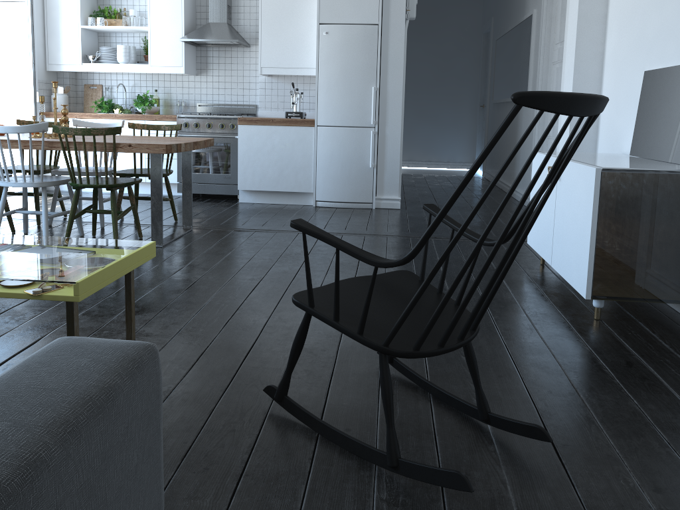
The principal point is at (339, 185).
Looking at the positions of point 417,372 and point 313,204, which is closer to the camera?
point 417,372

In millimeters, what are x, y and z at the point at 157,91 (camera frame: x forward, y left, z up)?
(6793, 2118, 1092)

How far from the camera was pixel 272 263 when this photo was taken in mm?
3673

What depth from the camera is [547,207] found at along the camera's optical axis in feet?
11.2

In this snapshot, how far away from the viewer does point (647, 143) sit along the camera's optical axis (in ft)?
10.8

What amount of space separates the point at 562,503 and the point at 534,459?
19 cm

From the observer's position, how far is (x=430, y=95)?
10472 mm

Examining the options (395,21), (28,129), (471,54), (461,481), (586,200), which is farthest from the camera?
(471,54)

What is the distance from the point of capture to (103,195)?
20.7 feet

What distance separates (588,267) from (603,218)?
15.5 feet

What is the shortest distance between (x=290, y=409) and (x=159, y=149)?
7.90 ft

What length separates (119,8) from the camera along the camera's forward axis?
6.58 metres

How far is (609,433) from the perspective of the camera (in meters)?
1.78

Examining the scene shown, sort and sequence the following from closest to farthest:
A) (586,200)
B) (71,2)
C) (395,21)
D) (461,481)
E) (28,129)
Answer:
(461,481)
(586,200)
(28,129)
(395,21)
(71,2)

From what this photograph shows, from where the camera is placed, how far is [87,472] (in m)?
0.90

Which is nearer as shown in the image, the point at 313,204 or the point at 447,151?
the point at 313,204

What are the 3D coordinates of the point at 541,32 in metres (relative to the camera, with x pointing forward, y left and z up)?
(5.87, -2.02, 1.54)

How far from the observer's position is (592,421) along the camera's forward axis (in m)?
1.85

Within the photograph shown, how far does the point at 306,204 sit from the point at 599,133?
2908 millimetres

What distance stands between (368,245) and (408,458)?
8.67 ft

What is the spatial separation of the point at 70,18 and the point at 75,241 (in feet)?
10.5

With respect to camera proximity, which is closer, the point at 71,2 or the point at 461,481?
the point at 461,481

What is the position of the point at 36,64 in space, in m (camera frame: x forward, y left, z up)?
(6.29, 3.27, 1.30)
